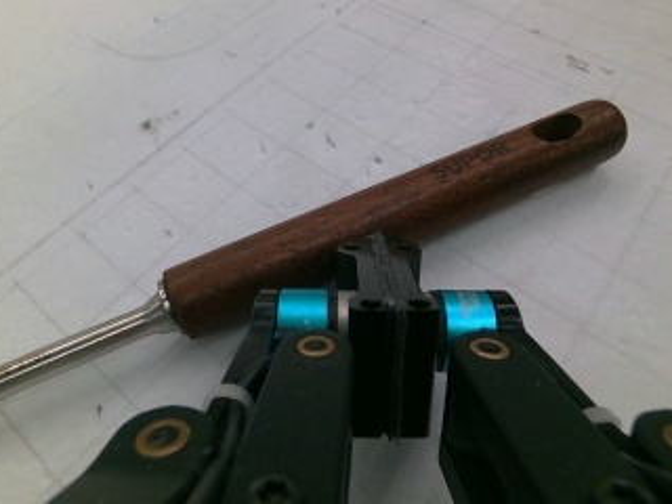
Input: How much is the distance from the ladle near x=389, y=217 to the mat near x=145, y=95? Answer in a sentence.
Output: The vector from the ladle near x=389, y=217 to the mat near x=145, y=95 has a length of 10.3 cm.
Input: How much is the distance from the spot at x=173, y=135 to the spot at x=416, y=122? Answer in a sentence.
Output: The vector from the spot at x=173, y=135 to the spot at x=416, y=122 has a length of 7.8 cm.
Input: How much is the distance from the spot at x=565, y=120 to the spot at x=175, y=116? Answer in a sentence.
Output: The vector from the spot at x=565, y=120 to the spot at x=175, y=116 has a length of 11.9 cm.
Input: How much is the distance from the spot at x=267, y=362 to the spot at x=284, y=395? Answer in a sentence.
Output: The vector from the spot at x=267, y=362 to the spot at x=284, y=395 has a length of 1.7 cm.
Input: is the ladle near x=389, y=217 behind the mat near x=145, y=95 depth-wise
Yes or no?
Output: no
Input: Can you tell if the spot at x=565, y=120 is closer to the camera than the spot at x=175, y=116? Yes or no?
Output: yes
